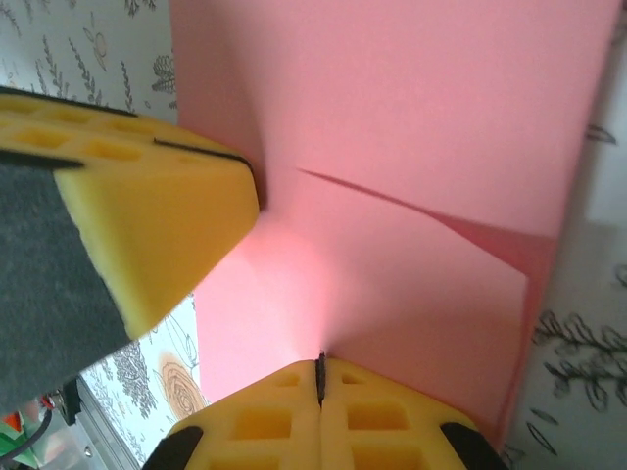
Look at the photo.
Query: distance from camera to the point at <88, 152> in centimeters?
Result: 7.1 cm
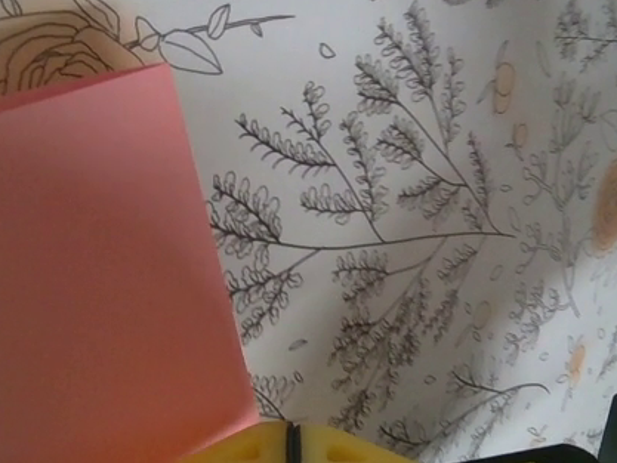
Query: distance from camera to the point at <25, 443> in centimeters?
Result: 8.1 cm
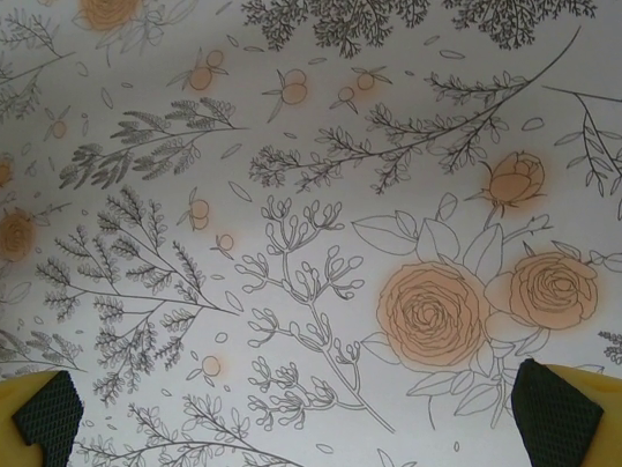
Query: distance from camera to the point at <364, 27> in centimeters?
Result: 17.9 cm
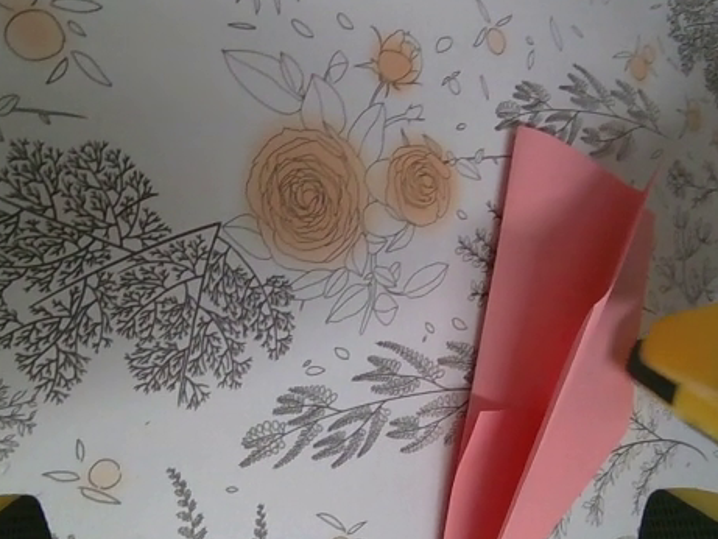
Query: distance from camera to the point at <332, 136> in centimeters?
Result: 18.0 cm
